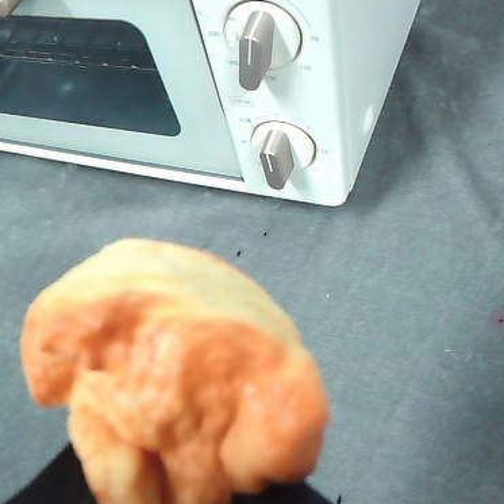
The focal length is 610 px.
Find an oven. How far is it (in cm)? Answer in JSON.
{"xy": [127, 66], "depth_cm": 34.5}
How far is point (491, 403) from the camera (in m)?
0.31
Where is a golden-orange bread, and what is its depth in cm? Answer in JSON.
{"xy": [173, 392], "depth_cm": 7.7}
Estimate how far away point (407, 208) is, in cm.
38.2
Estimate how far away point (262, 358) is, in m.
0.08
